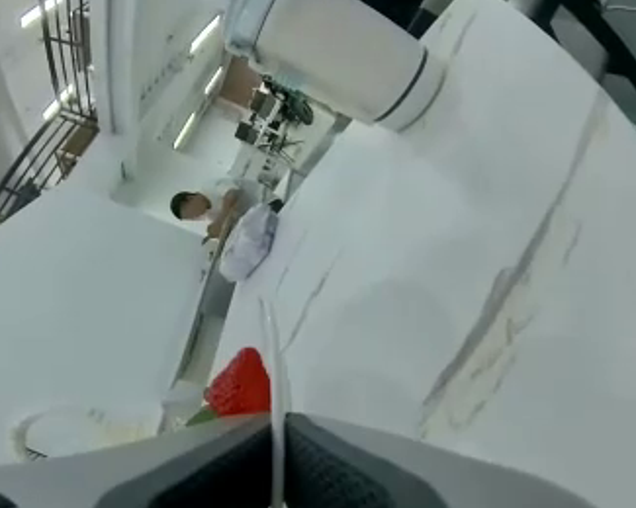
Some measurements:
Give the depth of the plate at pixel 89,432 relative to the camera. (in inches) 52 in
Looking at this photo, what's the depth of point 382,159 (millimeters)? 284 mm
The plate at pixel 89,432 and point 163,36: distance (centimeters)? 482 cm
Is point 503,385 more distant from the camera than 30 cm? no
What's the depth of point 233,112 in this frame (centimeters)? 649 cm
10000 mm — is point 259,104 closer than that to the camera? yes
